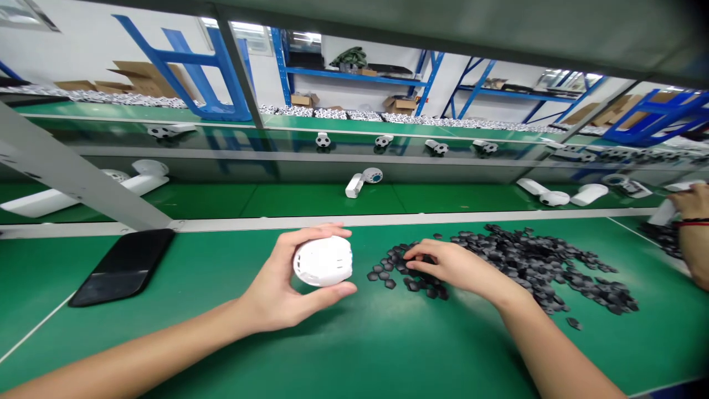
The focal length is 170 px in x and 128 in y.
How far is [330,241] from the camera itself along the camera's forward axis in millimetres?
176

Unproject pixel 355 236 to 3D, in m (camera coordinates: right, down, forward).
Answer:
(-0.008, 0.106, 0.386)

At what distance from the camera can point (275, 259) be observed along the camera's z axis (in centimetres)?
16.1

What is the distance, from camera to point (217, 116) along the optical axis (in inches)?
34.69

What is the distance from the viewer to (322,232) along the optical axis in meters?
0.173

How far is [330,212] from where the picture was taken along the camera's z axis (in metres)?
0.454

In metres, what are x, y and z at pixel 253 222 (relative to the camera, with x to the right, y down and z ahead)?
(-0.241, 0.065, 0.392)

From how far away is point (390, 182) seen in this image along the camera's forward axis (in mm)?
584

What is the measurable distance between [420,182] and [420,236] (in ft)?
0.955

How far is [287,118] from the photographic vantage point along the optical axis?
2.331 m

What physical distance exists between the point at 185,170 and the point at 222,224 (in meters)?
0.373

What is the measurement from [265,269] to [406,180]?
540mm

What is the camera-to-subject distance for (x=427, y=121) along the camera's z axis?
2.136 meters

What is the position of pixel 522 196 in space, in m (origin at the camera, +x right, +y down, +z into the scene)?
(0.587, -0.024, 0.619)

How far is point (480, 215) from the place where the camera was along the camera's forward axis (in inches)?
18.98
